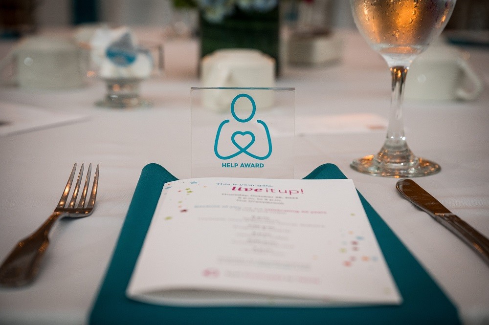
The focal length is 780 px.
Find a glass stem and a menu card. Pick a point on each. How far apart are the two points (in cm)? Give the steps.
Glass stem: pixel (396, 122), depth ≈ 64.3 cm
Menu card: pixel (261, 246), depth ≈ 46.2 cm
Gap across the image ≈ 14.1 cm
Depth gap = 64.3 - 46.2 = 18.1 cm
Straight-line distance = √(gap across the image² + depth gap²) = √(14.1² + 18.1²) = 22.9 cm
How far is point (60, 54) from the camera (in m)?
0.97
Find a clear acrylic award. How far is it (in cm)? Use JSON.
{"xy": [242, 132], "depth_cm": 59.2}
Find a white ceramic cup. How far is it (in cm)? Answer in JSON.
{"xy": [237, 76], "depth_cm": 87.1}
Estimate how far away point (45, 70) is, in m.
0.99
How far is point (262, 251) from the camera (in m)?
0.46
